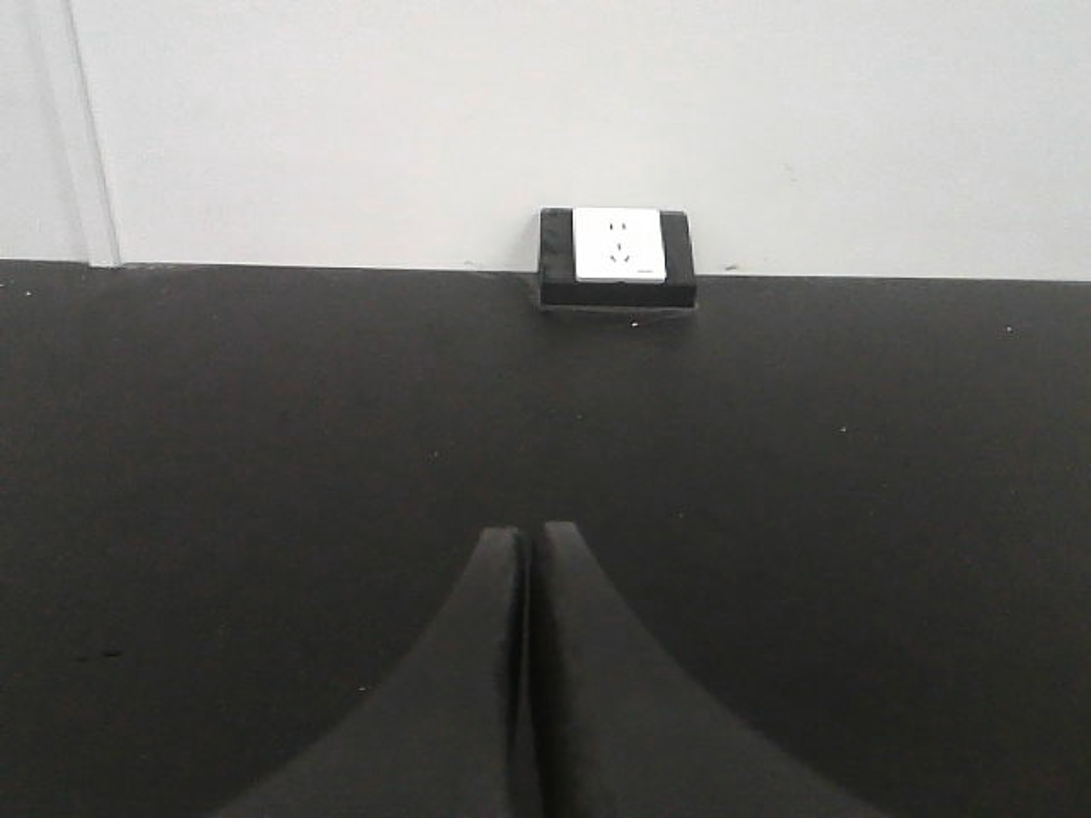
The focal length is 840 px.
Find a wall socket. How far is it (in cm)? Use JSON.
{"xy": [616, 239], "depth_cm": 80.5}
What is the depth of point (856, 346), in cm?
73.5
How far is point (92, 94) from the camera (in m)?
0.775
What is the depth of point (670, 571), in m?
0.466
